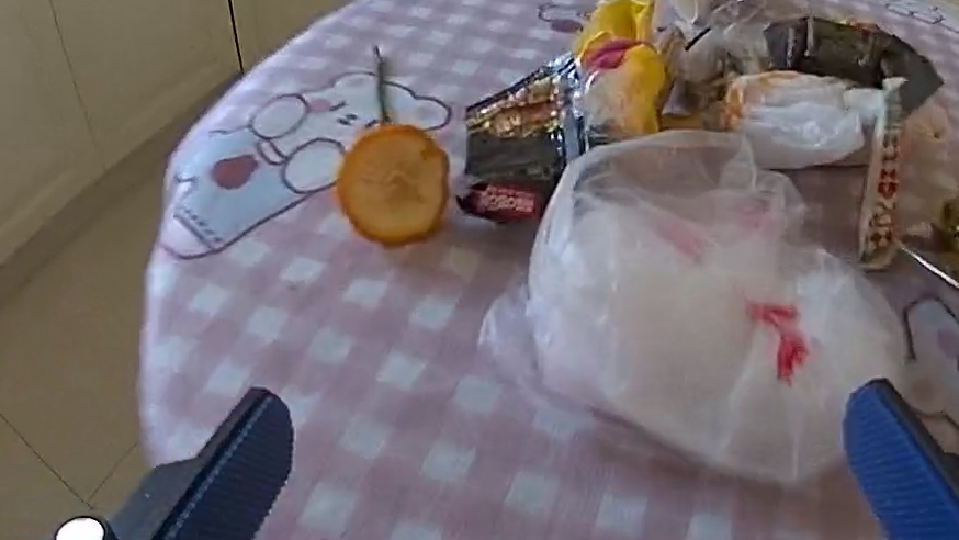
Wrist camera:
Query: If you flipped this picture across its horizontal axis, on which side of the halved orange peel would the yellow wrapper be: left or right?
A. left
B. right
Result: B.
Query: Numbering the items starting from the image's right edge, which gets number 1, the halved orange peel or the yellow wrapper?
A. the yellow wrapper
B. the halved orange peel
Result: A.
Query: If you stood in front of the camera looking at it, would the white knotted plastic bag at (800, 124) be on your left?
A. no
B. yes
Result: B.
